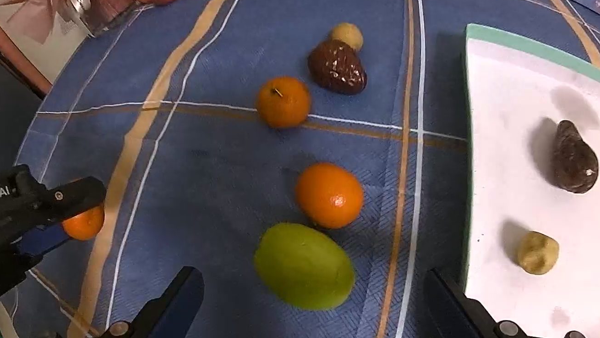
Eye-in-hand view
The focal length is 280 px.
(1) will need to grip the green mango seen at (298, 262), how wide is it
Use a full sentence.
Solution: The real-world width of the green mango seen at (298, 262) is close to 4.8 centimetres.
